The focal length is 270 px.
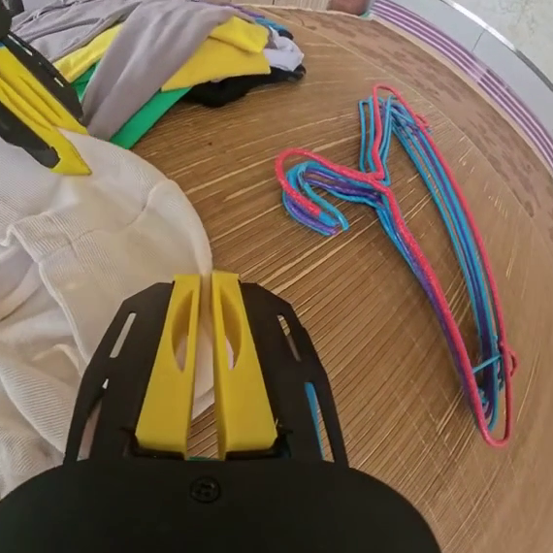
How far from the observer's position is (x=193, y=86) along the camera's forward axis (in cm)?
29.3

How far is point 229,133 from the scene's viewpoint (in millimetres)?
303

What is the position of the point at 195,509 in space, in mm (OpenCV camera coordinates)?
(-12, 44, 39)

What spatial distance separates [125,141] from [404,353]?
35.8 centimetres

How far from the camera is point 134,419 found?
0.06 metres

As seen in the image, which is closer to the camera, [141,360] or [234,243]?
[141,360]

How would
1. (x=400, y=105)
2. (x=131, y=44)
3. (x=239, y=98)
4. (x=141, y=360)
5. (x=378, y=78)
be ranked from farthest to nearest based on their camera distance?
1. (x=378, y=78)
2. (x=400, y=105)
3. (x=239, y=98)
4. (x=131, y=44)
5. (x=141, y=360)

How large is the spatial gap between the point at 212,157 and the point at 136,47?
0.538 ft

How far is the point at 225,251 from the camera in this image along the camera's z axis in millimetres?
231

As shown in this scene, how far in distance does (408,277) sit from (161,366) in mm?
288

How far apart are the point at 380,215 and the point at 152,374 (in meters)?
0.30

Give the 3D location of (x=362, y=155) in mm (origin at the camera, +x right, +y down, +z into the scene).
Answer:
(124, -162, 353)

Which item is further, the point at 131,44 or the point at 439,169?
the point at 439,169

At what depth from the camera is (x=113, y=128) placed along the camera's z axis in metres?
0.22

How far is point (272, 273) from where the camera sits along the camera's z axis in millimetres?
238

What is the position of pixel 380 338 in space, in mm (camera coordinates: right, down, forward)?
(100, 56, 249)

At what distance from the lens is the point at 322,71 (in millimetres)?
490

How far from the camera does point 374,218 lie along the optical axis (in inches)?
12.29

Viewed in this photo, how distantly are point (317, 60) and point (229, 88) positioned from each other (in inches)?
13.98

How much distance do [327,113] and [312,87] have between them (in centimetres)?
8.9

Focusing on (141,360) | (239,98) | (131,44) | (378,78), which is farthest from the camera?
(378,78)

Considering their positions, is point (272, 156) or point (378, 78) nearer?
point (272, 156)

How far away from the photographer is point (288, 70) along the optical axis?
1.236ft
